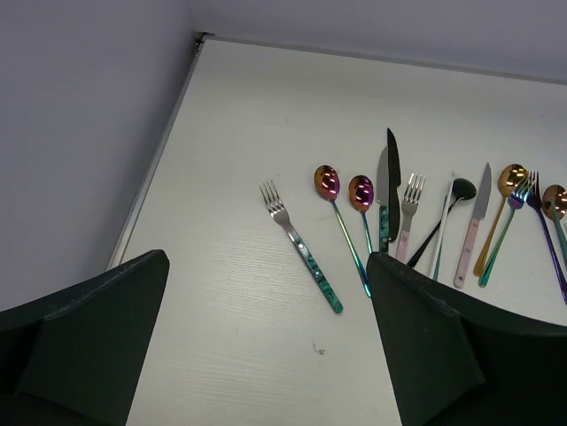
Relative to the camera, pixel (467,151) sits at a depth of 57.6 centimetres.
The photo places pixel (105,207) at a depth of 49.1 centimetres.
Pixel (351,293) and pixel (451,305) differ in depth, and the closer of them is pixel (451,305).
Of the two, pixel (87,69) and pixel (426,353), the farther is pixel (87,69).
